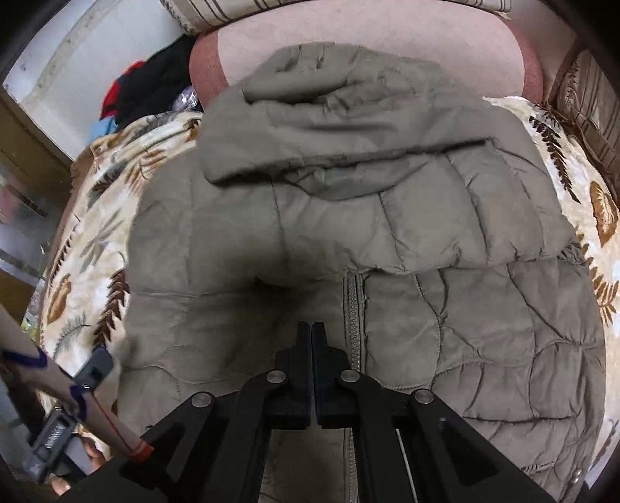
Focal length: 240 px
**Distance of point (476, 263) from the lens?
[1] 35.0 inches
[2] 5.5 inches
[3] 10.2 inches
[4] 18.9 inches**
2

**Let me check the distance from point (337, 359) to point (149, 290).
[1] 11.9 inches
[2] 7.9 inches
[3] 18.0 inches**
2

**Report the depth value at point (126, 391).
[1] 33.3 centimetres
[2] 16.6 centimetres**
2

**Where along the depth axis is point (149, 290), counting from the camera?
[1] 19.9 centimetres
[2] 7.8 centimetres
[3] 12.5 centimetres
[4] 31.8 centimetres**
1

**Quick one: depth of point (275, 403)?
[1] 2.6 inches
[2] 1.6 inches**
1

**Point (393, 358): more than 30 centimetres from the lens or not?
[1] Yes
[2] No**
2

